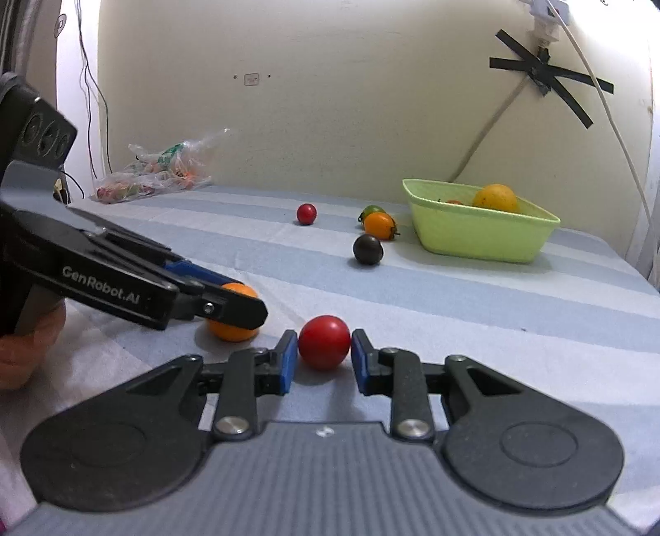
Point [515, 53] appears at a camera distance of 308 mm.
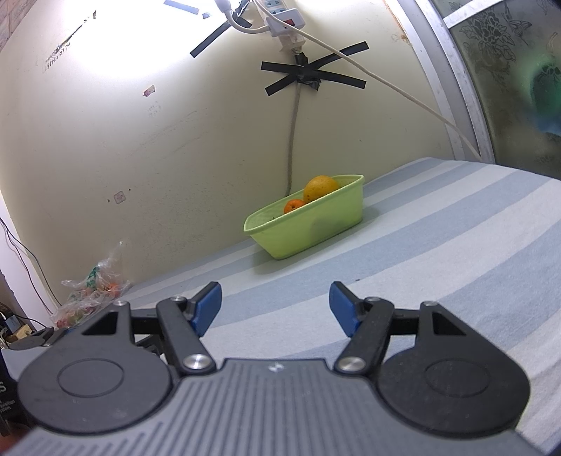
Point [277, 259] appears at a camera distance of 333 mm.
